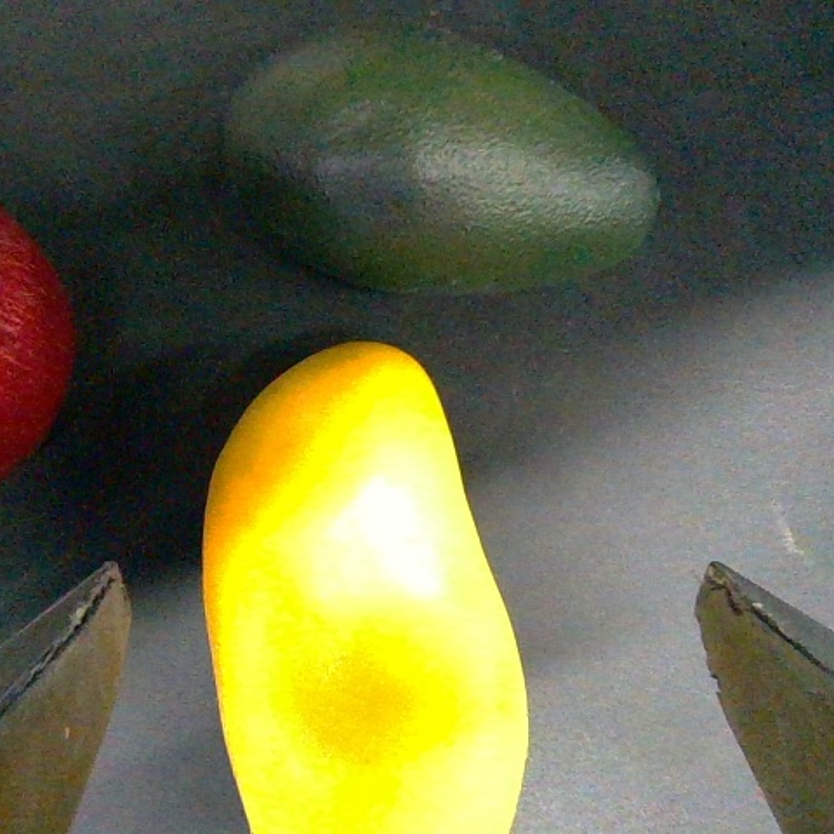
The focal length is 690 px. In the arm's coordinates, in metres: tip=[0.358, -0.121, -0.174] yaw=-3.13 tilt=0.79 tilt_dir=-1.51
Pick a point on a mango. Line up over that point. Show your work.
Mango: at (360, 608)
Going straight down, the gripper lands at: (392, 586)
Offset right in the picture ≈ -0.006 m
Offset up in the picture ≈ -0.004 m
Picture right, in the arm's axes = (cos(yaw), sin(yaw)) = (cos(-3.13), sin(-3.13)) = (-1.000, -0.012)
Picture up, in the arm's axes = (-sin(yaw), cos(yaw)) = (0.012, -1.000)
Move = offset right × picture right + offset up × picture up = -0.006 × (-1.000, -0.012) + (-0.004) × (0.012, -1.000) = (0.006, 0.004) m
Goal = tip + move = (0.358, -0.121) + (0.006, 0.004) = (0.364, -0.117) m
Distance to move = √(0.006² + 0.004²) = 0.007 m
Lined up before moving (within 0.02 m)? 0.007 < 0.02, so yes
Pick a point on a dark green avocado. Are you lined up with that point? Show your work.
Dark green avocado: at (447, 157)
Going straight down, the gripper lands at: (392, 586)
Offset right in the picture ≈ 0.010 m
Offset up in the picture ≈ 0.082 m
Picture right, in the arm's axes = (cos(yaw), sin(yaw)) = (cos(-3.13), sin(-3.13)) = (-1.000, -0.012)
Picture up, in the arm's axes = (-sin(yaw), cos(yaw)) = (0.012, -1.000)
Move = offset right × picture right + offset up × picture up = 0.010 × (-1.000, -0.012) + 0.082 × (0.012, -1.000) = (-0.009, -0.082) m
Goal = tip + move = (0.358, -0.121) + (-0.009, -0.082) = (0.349, -0.203) m
Distance to move = √((-0.009)² + (-0.082)²) = 0.082 m
Lined up (within 0.02 m)? 0.082 ≥ 0.02, so no
